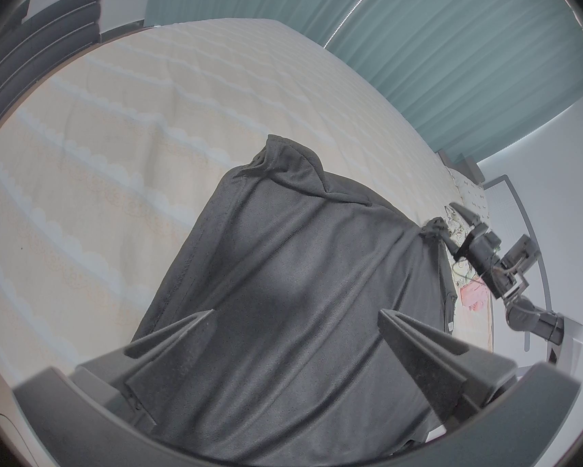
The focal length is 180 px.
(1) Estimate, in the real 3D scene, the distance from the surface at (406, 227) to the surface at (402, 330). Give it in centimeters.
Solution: 30
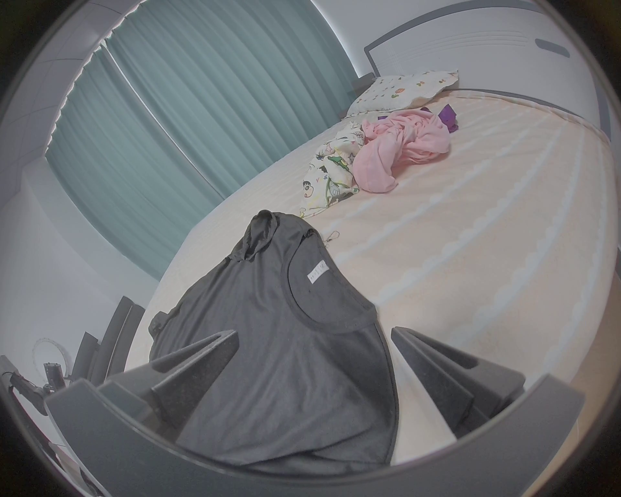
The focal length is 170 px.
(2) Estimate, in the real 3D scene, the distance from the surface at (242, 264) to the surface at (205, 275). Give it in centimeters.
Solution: 16
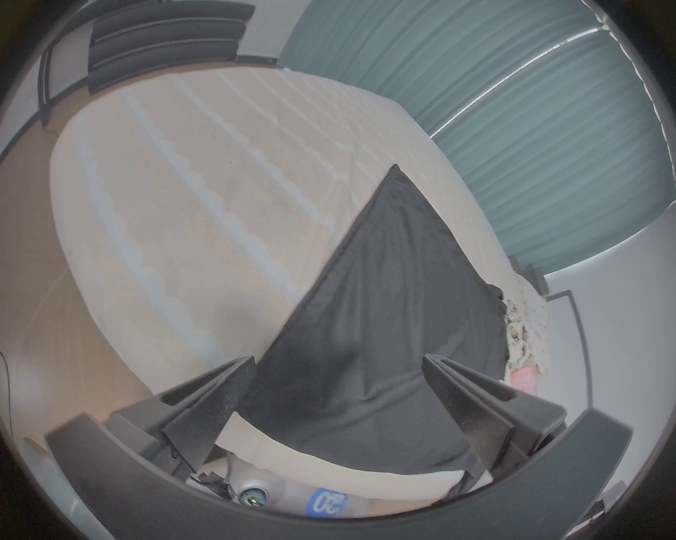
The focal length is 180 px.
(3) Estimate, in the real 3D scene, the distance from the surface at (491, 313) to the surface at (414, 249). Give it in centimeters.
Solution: 35
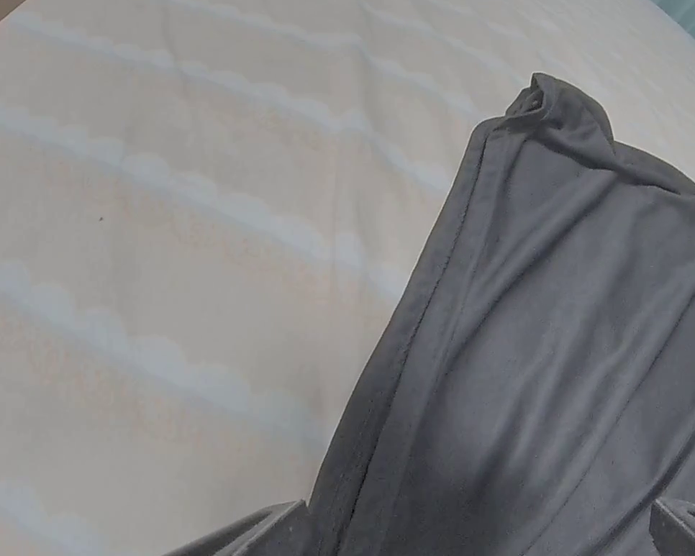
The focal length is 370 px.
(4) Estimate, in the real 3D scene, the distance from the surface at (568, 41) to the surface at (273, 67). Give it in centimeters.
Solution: 34
